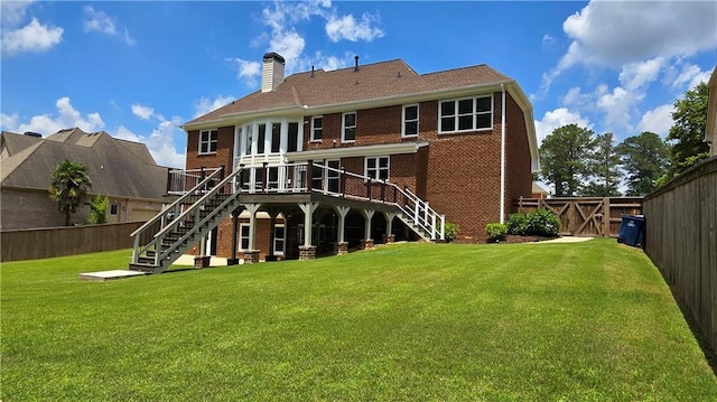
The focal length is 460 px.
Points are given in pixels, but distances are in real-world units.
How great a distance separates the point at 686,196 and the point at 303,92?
22.3 metres

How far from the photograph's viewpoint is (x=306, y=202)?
14.9m

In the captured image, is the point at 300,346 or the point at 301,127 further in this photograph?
the point at 301,127

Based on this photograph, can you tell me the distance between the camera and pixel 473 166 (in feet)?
65.4

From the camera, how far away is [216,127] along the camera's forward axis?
2702 centimetres

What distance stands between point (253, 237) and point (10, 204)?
25063 mm

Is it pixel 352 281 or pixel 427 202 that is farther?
pixel 427 202

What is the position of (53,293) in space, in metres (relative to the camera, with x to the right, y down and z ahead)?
(-6.17, 1.88, 9.38)

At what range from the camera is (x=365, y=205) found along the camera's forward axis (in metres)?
17.4

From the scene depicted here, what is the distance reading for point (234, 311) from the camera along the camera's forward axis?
670 cm

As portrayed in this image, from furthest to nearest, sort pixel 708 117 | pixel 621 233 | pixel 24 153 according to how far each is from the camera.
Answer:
pixel 24 153
pixel 708 117
pixel 621 233

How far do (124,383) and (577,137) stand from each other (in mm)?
70191

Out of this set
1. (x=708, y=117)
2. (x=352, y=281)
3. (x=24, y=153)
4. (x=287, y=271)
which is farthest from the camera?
(x=24, y=153)

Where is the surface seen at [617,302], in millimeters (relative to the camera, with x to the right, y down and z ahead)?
(3551, 1396, 6355)

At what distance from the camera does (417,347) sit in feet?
16.1

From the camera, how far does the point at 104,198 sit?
3453 centimetres

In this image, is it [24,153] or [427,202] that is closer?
[427,202]

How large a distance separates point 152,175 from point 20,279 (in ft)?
103

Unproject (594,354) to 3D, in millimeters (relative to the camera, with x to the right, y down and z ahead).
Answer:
(2308, 1502, 4543)

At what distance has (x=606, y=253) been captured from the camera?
11445 millimetres

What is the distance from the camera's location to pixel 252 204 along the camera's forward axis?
16.0 meters

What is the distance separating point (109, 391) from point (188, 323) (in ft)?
6.93

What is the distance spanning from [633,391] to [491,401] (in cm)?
120
